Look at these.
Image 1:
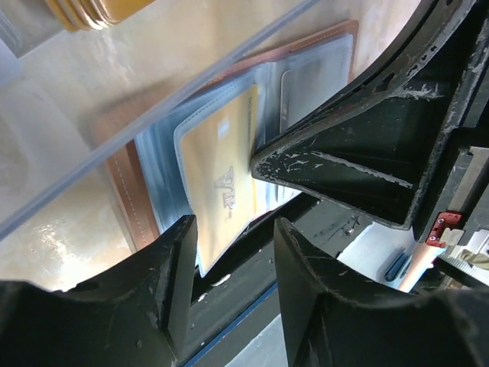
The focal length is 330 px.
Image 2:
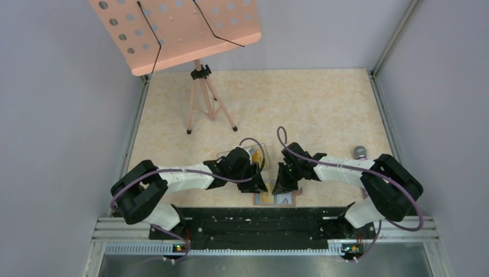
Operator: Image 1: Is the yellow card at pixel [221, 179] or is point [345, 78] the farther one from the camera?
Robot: Point [345, 78], by depth.
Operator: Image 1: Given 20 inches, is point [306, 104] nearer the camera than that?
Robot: yep
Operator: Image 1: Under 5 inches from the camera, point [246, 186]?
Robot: nope
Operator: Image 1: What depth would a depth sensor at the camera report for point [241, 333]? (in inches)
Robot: Depth: 11.2 inches.
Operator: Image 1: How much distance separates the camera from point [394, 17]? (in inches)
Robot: I'd say 8.8 inches.
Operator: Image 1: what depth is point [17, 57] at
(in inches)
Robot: Its depth is about 3.5 inches.
